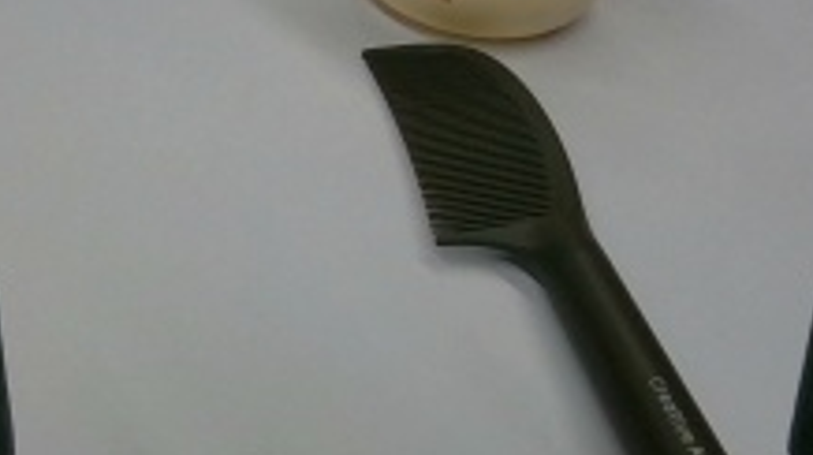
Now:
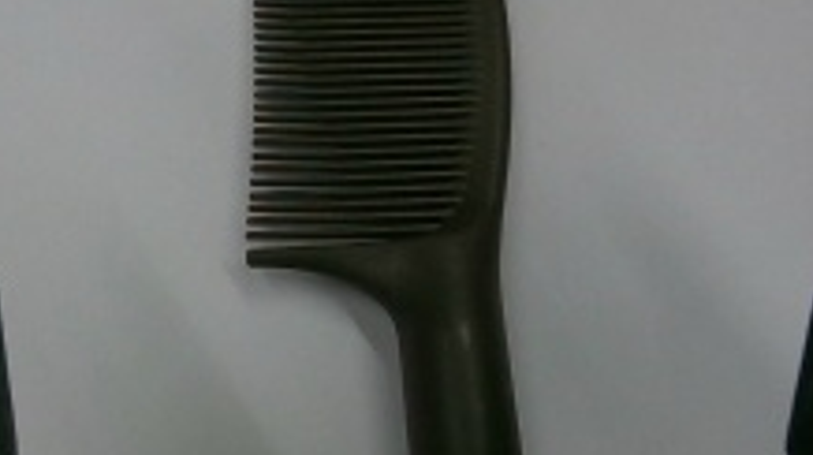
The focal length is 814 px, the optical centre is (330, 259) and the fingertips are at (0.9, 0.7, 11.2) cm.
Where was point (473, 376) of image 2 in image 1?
[598, 283]
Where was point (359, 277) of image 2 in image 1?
[505, 243]
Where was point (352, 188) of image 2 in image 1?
[485, 201]
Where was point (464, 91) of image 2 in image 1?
[537, 150]
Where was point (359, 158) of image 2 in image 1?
[485, 187]
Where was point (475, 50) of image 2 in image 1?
[538, 133]
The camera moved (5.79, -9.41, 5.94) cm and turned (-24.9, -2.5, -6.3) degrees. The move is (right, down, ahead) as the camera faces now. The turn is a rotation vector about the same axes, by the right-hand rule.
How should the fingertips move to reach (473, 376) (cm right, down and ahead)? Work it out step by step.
Same point in image 1: (598, 283)
Lens distortion: small
Without the rotation = (598, 283) rotated by (24.9, 2.5, 6.3) degrees = (678, -56)
Parallax in y = -56 − 376 = -432 px
Pixels from centre = -56 − 259 = -315 px
Depth = (focal length × move down − pixels from centre × move ahead) ÷ parallax = (814 × (-9.41) − (-315) × 5.94) ÷ (-432) = (-7659.74 − (-1871.1)) ÷ (-432) = -5788.64 ÷ (-432) = 13.4 cm
Right of the camera = (x − centre x) × depth ÷ focal length = (473 − 330) × 13.4 ÷ 814 = 2.4 cm
Down from the camera = (y − centre y) × depth ÷ focal length = (376 − 259) × 13.4 ÷ 814 = 1.9 cm
From the fingertips = (right, down, depth) − fingertips = (2.4, 1.9, 13.4) − (0.9, 0.7, 11.2) = (1.5, 1.2, 2.2) cm
Would closing now pinch that exact spot? no
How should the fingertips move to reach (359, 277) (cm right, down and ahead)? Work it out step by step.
Same point in image 1: (505, 243)
Lens distortion: small
Without the rotation = (505, 243) rotated by (24.9, 2.5, 6.3) degrees = (586, -115)
Parallax in y = -115 − 277 = -392 px
Pixels from centre = -115 − 259 = -374 px
Depth = (focal length × move down − pixels from centre × move ahead) ÷ parallax = (814 × (-9.41) − (-374) × 5.94) ÷ (-392) = (-7659.74 − (-2221.56)) ÷ (-392) = -5438.18 ÷ (-392) = 13.9 cm
Right of the camera = (x − centre x) × depth ÷ focal length = (359 − 330) × 13.9 ÷ 814 = 0.5 cm
Down from the camera = (y − centre y) × depth ÷ focal length = (277 − 259) × 13.9 ÷ 814 = 0.3 cm
From the fingertips = (right, down, depth) − fingertips = (0.5, 0.3, 13.9) − (0.9, 0.7, 11.2) = (-0.4, -0.4, 2.7) cm
Would closing now pinch that exact spot? no
